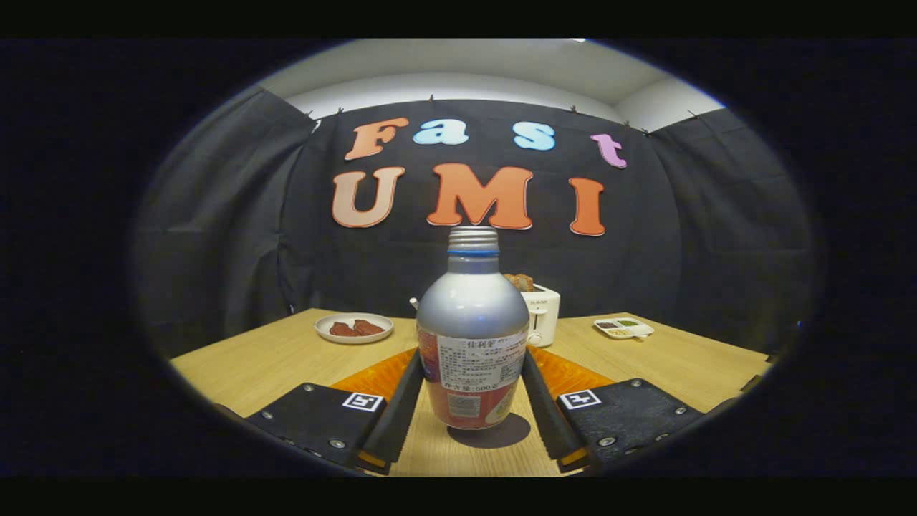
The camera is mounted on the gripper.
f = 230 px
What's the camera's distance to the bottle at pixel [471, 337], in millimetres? Roughly 105 mm.
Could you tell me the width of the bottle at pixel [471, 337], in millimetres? Roughly 58 mm.
